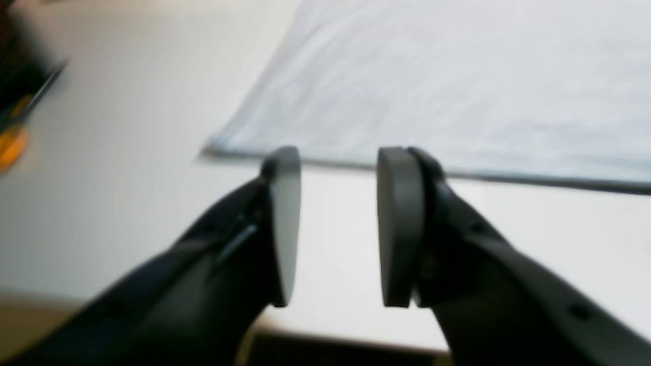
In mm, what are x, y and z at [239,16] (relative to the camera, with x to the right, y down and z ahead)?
(-97, -188, 436)

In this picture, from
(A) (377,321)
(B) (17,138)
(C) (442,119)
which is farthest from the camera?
(B) (17,138)

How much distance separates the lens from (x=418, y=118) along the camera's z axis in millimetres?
254

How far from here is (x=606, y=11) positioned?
0.870 ft

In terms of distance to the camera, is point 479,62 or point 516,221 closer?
point 516,221

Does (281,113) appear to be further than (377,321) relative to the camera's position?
Yes

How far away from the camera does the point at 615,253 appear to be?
16.9 centimetres

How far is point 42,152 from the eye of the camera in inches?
15.44

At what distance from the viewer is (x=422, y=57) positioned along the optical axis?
0.954 ft

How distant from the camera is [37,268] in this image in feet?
0.940

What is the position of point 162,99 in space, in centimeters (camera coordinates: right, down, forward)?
(-15.7, -8.1, 37.8)

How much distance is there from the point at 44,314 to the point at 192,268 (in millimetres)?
250

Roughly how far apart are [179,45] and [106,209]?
0.228 metres

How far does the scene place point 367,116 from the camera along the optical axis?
269mm

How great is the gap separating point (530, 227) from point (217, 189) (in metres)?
0.199

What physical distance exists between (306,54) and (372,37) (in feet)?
0.197

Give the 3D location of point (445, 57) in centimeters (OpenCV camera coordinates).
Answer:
(9.2, -9.5, 28.4)

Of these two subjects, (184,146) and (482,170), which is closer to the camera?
(482,170)

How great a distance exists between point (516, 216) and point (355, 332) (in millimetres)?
103

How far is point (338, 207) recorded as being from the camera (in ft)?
0.753

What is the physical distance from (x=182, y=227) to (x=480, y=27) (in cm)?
26.8

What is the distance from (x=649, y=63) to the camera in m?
0.229

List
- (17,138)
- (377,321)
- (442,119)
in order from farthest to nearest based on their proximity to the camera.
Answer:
(17,138) > (442,119) > (377,321)
